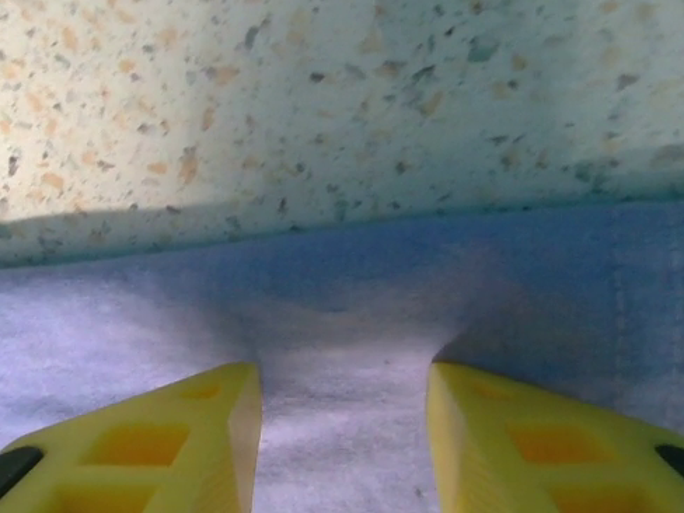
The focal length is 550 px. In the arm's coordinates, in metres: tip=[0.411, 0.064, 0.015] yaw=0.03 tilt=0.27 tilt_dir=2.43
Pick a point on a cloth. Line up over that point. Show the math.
Cloth: pixel (639, 311)
Where the gripper would land: (343, 388)
Offset right in the image ≈ 0.044 m
Offset up in the image ≈ 0.020 m
Image right, in the arm's axes = (cos(yaw), sin(yaw)) = (cos(0.03), sin(0.03)) = (1.000, 0.030)
Image up, in the arm's axes = (-sin(yaw), cos(yaw)) = (-0.030, 1.000)
Move = offset right * image right + offset up * image up = 0.044 * (1.000, 0.030) + 0.020 * (-0.030, 1.000) = (0.043, 0.021) m
Target = tip + move = (0.411, 0.064) + (0.043, 0.021) = (0.454, 0.085) m
Distance to move = sqrt(0.043^2 + 0.021^2) = 0.048 m
Lined up to begin with (within 0.02 m)? 0.048 >= 0.02, so no
